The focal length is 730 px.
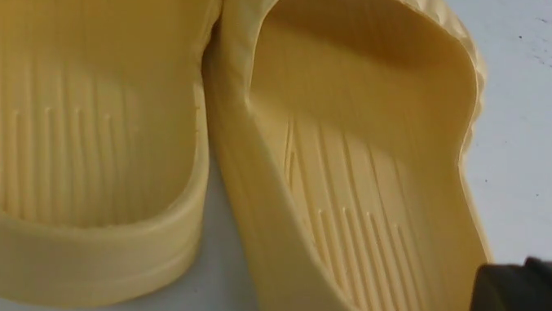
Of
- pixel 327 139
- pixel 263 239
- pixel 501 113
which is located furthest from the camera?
pixel 501 113

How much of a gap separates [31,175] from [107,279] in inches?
1.54

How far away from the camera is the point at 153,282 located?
0.654 feet

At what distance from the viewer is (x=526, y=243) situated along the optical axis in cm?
29.6

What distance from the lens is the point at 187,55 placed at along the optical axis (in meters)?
0.255

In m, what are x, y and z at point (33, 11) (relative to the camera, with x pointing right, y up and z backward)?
(-0.084, 0.049, -0.249)

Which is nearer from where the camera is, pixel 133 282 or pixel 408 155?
pixel 133 282

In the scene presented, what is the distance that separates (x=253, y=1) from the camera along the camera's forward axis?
242mm

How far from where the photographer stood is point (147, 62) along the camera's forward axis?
0.251 meters

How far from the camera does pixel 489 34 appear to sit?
0.394 metres

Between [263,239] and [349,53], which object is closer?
[263,239]

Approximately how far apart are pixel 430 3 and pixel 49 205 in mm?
145

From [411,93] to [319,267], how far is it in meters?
0.109

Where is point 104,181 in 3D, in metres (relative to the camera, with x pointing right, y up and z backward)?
(-0.050, -0.008, -0.212)

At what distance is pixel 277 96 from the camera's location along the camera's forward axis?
27.4 centimetres

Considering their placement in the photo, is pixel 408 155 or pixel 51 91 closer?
pixel 51 91

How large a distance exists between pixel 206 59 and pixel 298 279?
0.092m

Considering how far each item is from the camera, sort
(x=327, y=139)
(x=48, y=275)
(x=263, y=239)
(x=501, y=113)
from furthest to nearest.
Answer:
1. (x=501, y=113)
2. (x=327, y=139)
3. (x=263, y=239)
4. (x=48, y=275)

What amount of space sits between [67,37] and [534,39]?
26.7 cm

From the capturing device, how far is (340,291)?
0.202m

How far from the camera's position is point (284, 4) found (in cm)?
29.3

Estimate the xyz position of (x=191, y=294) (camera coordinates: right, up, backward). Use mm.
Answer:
(-26, -42, -224)
